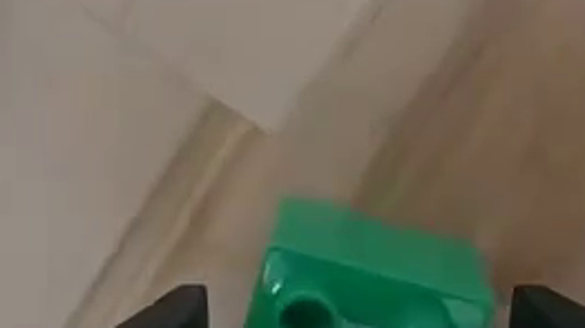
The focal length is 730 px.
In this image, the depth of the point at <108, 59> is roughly 0.112 metres.
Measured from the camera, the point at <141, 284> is 0.123 metres away.
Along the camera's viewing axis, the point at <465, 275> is 0.100 metres out.
